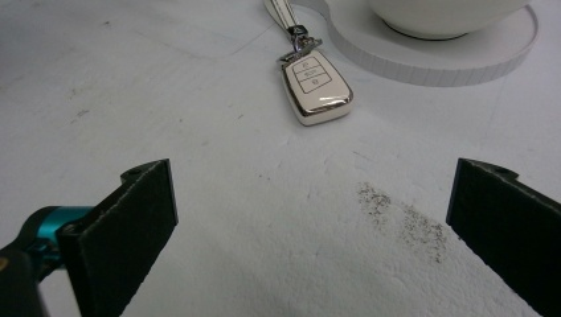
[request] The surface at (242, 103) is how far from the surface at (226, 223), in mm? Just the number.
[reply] 96
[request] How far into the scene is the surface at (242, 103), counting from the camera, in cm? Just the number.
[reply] 21.6
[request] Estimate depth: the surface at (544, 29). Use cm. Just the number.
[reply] 24.3
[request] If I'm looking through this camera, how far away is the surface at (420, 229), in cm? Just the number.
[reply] 14.8
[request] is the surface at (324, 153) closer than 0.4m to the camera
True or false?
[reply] True
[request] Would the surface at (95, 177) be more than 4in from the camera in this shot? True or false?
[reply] True
